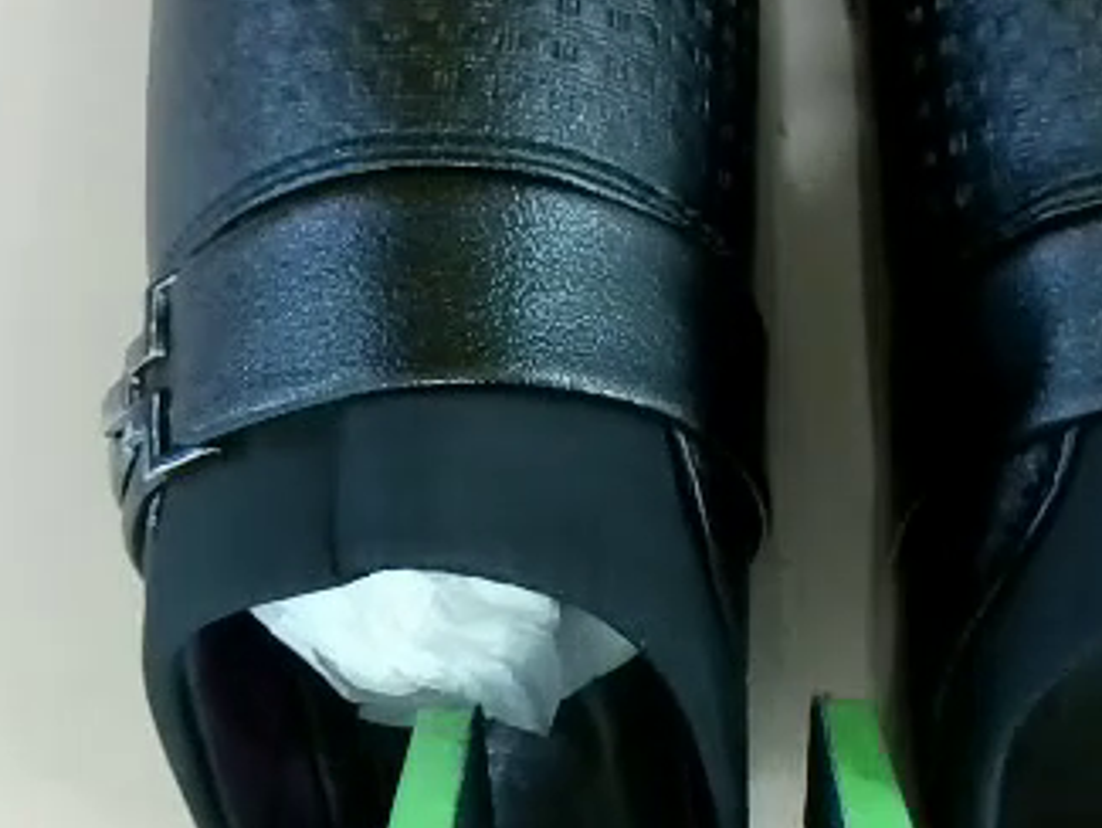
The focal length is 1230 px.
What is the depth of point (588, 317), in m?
0.117
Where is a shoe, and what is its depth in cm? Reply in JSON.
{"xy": [442, 391], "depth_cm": 11.0}
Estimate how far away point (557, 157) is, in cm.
12.3
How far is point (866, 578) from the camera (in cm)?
21.5
